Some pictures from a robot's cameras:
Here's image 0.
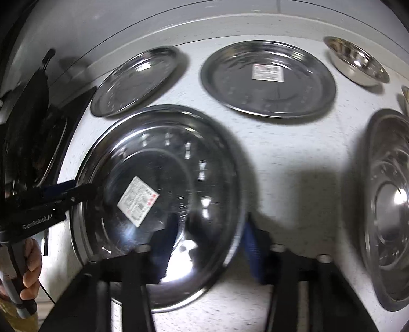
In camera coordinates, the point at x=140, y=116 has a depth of 0.180 m.
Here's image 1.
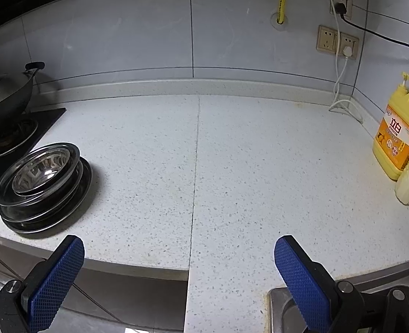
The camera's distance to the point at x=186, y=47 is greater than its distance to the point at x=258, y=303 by 0.366 m.
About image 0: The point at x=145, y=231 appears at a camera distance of 0.138 m.
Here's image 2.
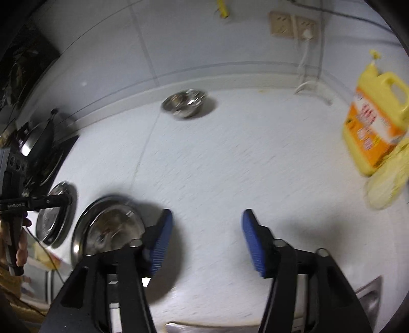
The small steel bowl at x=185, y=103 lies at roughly 0.413 m from the camera.
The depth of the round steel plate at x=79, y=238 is 0.182 m.
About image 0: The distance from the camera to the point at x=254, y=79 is 0.181 m.
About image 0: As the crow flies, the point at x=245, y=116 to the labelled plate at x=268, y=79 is 0.073 m.
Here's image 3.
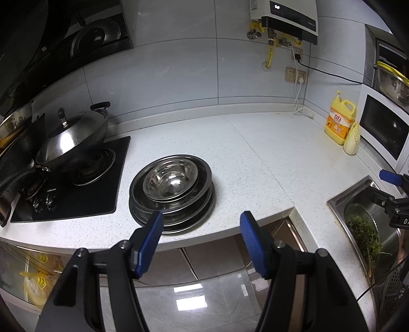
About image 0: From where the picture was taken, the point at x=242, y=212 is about 0.115 m away.
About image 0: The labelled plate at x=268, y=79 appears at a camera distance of 0.176 m.
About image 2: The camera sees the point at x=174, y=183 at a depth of 0.276 m.
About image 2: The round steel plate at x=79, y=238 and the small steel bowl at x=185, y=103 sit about 0.415 m from each other.
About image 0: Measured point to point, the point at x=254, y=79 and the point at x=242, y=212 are 0.163 m apart.
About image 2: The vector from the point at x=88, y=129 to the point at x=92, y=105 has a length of 0.106 m.
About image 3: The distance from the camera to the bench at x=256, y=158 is 0.465 m.
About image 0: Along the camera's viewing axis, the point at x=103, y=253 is 0.135 m out.
